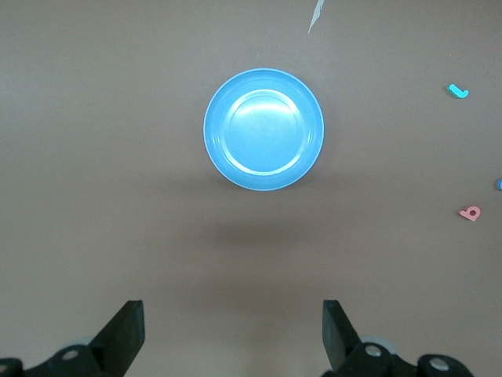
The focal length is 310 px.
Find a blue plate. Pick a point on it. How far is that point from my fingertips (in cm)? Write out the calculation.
Where the fingertips would meet: pixel (234, 306), depth ≈ 16.4 cm
Blue plate: pixel (263, 123), depth ≈ 51.4 cm
Ahead = object depth - fingertip depth = 51.4 - 16.4 = 35.0 cm
Right of the fingertips ≈ 2.8 cm
Down from the fingertips ≈ -17.7 cm
Total distance = √(ahead² + right² + down²) = √(35.0² + 2.8² + (-17.7)²) = 39.3 cm
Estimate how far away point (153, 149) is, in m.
0.534
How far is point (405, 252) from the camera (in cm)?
55.9
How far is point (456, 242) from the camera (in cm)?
55.2
